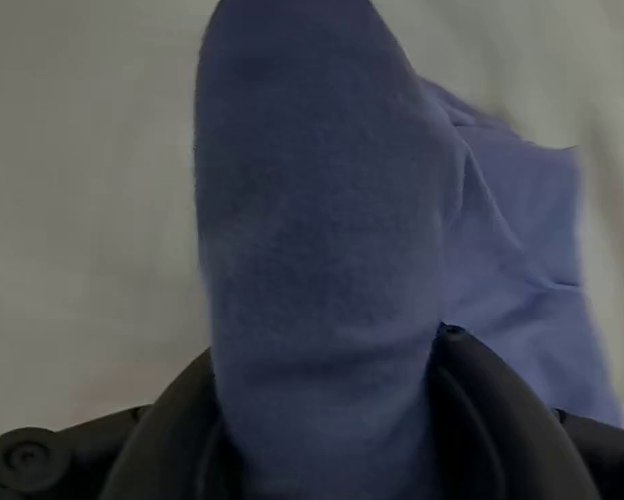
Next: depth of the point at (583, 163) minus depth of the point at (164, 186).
11.0 centimetres.

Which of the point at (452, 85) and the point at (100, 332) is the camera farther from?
The point at (452, 85).

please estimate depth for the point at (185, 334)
13.6 centimetres.

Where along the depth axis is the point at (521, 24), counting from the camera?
23.3 centimetres.

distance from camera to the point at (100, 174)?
12.6 centimetres.

